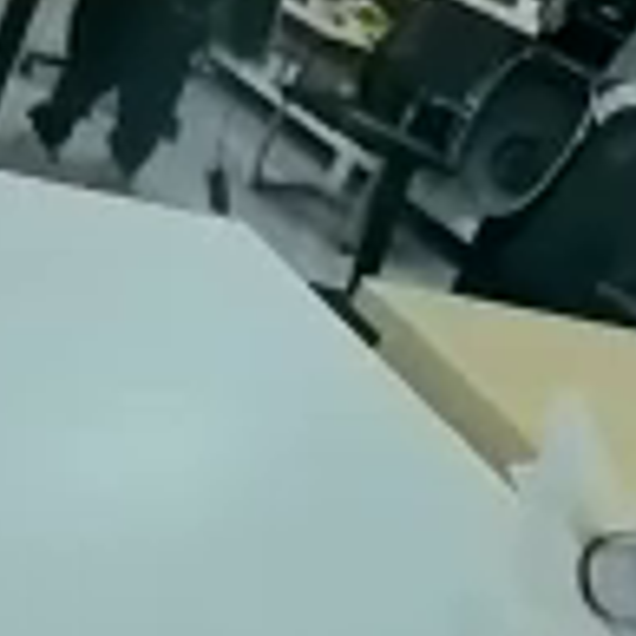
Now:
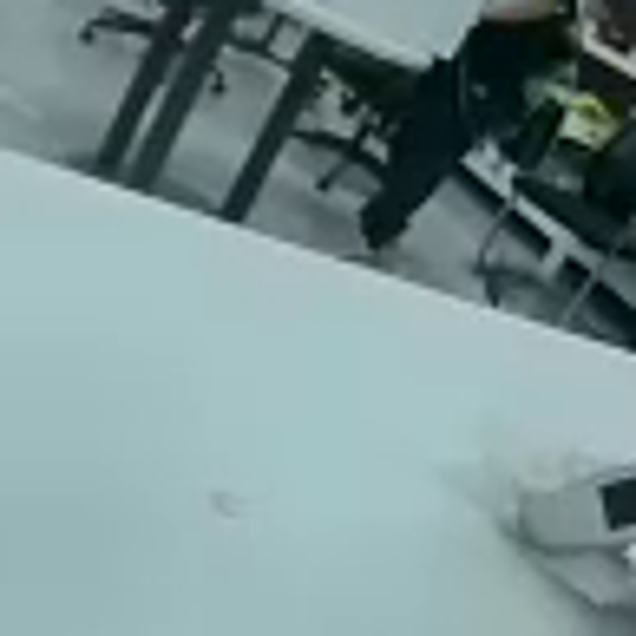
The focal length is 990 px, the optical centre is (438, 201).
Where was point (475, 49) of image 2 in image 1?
out of view
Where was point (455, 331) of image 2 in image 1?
out of view
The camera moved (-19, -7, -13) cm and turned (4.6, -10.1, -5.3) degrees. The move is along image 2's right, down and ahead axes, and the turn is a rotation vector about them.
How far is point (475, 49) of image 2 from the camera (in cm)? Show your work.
In image 1: out of view, so can't triangulate
Estimated depth ≈ 279.2 cm
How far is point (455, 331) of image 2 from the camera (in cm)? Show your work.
In image 1: out of view, so can't triangulate
Estimated depth ≈ 67.2 cm
